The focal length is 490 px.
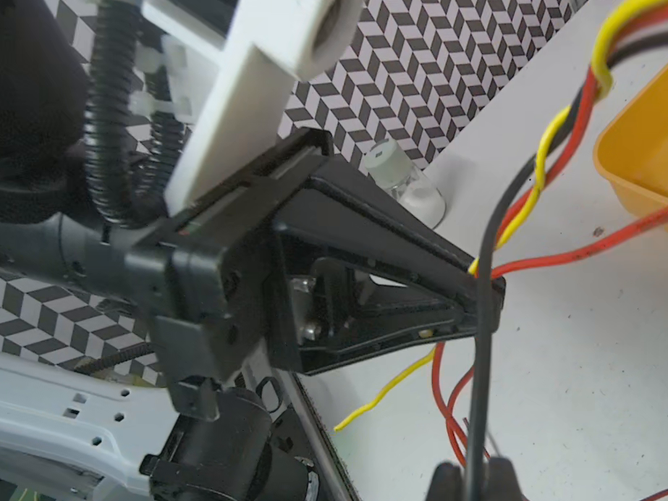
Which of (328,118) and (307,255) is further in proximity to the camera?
(328,118)

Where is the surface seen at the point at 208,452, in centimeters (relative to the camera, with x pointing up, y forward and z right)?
(-14.0, 40.8, -8.7)

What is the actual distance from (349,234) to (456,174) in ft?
1.91

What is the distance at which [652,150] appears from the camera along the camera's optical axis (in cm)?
45.4

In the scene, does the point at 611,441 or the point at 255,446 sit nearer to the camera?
the point at 611,441

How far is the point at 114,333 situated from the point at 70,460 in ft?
1.21

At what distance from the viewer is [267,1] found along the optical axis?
0.13m

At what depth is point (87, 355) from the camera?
0.75 meters

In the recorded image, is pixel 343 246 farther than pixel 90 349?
No

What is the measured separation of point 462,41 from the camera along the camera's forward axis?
0.74 metres

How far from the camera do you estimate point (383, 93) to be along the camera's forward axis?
2.391ft

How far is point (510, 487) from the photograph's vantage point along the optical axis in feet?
0.26

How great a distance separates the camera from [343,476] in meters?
0.51

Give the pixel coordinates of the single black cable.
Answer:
(475, 387)

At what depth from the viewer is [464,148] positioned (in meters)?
0.74

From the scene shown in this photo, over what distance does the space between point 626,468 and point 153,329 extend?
1.091ft

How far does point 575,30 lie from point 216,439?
30.44 inches

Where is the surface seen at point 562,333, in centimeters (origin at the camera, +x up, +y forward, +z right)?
(-7.4, 43.3, 21.7)
